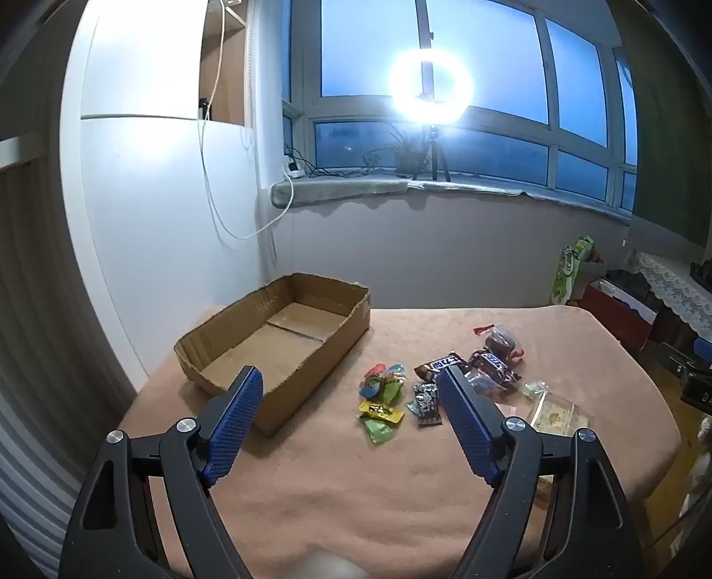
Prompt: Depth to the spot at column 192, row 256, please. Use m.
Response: 0.472

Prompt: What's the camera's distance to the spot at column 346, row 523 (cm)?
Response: 17.5

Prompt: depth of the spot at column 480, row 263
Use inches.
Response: 33.9

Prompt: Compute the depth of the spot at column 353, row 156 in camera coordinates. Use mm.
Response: 1395

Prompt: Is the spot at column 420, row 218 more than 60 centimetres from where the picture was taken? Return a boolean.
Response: true

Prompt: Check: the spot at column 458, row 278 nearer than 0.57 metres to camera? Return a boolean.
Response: false

